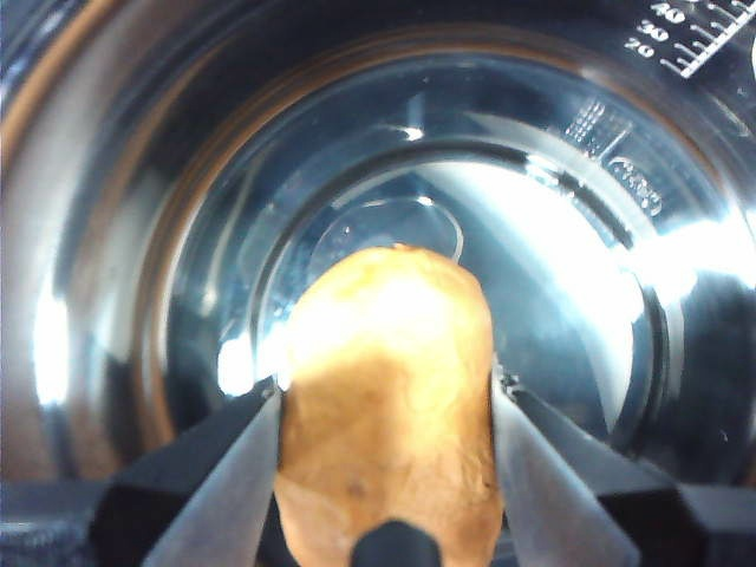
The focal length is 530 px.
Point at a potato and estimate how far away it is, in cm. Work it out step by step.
Position in the image: (386, 424)
Edge pixels: (285, 406), (489, 406)
Size in pixels = 489 − 285 = 204 px
Physical size ≈ 4.7 cm
Distance from the camera = focal length × physical size ÷ size in pixels = 530 × 4.7 ÷ 204 = 12.2 cm
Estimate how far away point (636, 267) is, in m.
0.181
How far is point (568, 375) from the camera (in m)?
0.174
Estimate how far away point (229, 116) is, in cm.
15.4
